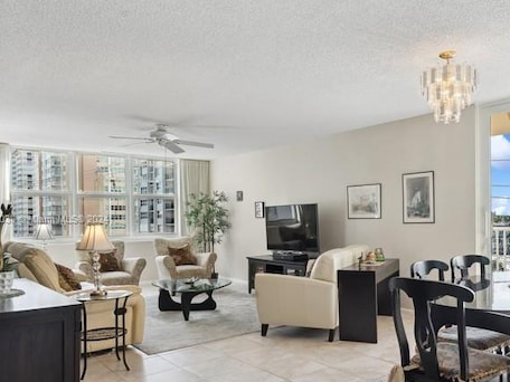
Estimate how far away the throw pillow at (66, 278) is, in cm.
445.3
